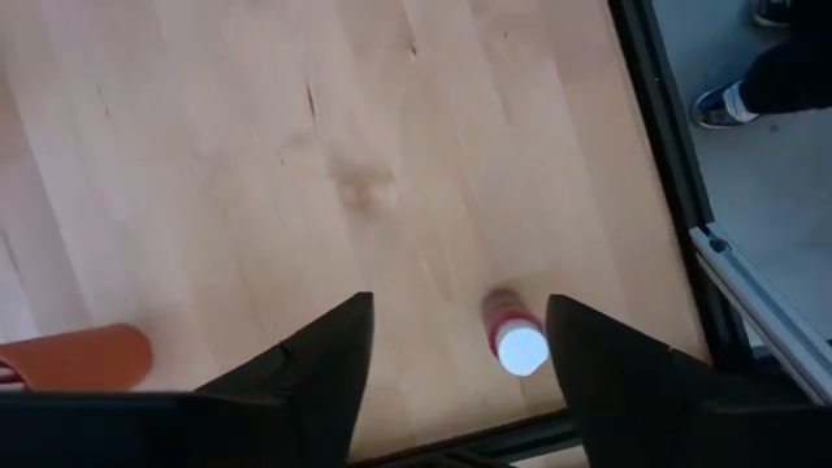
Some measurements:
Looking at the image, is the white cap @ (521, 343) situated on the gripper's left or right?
Looks like right.

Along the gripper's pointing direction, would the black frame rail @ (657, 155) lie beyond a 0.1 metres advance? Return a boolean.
True

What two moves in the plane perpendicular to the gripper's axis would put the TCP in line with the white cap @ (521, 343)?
Move 4.4 centimetres to the right and 7.5 centimetres down.

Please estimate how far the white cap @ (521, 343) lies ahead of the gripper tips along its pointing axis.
Still 9.7 centimetres.

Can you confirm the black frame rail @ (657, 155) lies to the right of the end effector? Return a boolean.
True

